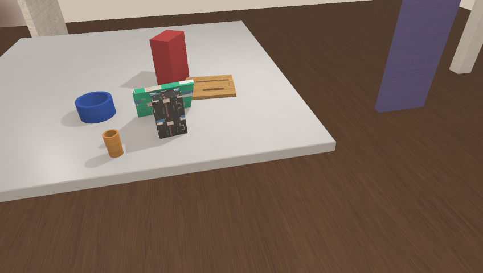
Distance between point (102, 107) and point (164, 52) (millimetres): 244
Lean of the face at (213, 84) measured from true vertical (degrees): 86
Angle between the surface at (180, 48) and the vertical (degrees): 0
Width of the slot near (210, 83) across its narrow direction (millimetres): 49
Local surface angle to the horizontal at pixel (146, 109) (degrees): 52
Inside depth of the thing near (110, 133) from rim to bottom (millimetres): 53
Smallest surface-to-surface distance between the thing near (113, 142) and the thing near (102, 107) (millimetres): 144
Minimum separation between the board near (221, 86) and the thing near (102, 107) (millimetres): 198
